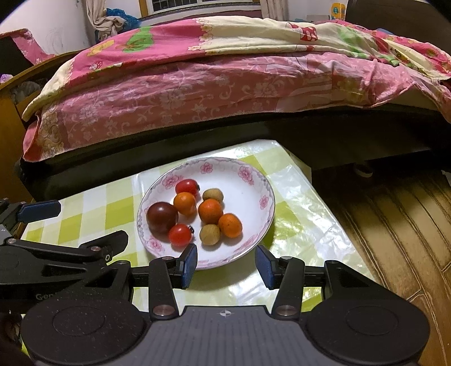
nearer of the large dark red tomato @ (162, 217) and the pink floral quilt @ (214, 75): large dark red tomato
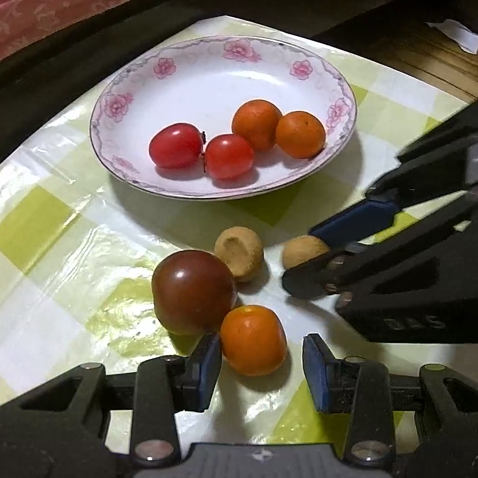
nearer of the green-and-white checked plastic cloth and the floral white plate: green-and-white checked plastic cloth
